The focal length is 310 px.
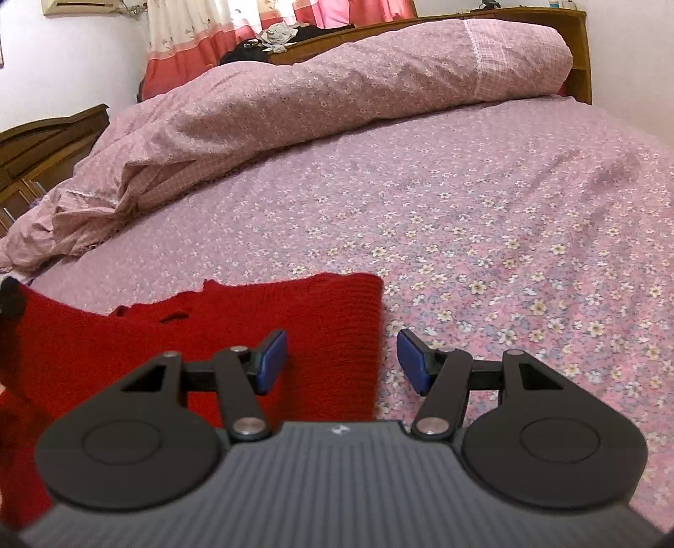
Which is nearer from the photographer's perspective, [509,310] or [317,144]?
[509,310]

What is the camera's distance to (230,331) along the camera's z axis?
0.199 m

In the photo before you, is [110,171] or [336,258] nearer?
[336,258]

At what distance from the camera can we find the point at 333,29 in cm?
189.2

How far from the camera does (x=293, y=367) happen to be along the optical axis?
0.497 ft

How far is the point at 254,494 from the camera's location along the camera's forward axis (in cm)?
3.8

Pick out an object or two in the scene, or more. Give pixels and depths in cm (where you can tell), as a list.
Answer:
- pink flower-printed bedsheet [527,236]: 21.9 cm
- brown wooden headboard [577,51]
- red knitted garment [261,333]

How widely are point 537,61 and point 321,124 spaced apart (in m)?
0.485

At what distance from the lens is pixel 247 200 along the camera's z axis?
0.452m

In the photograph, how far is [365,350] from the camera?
148mm

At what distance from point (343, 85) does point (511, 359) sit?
54.5 cm

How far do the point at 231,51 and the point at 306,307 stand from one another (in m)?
2.577

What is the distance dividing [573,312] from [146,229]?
2.102 ft

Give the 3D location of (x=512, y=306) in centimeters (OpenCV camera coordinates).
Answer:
(10.8, 2.8, 17.6)

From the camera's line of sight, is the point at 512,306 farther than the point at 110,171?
No

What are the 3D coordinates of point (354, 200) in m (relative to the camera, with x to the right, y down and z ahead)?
(0.015, -0.070, 0.352)

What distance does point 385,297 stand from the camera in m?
0.220

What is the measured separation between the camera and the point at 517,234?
0.224 m
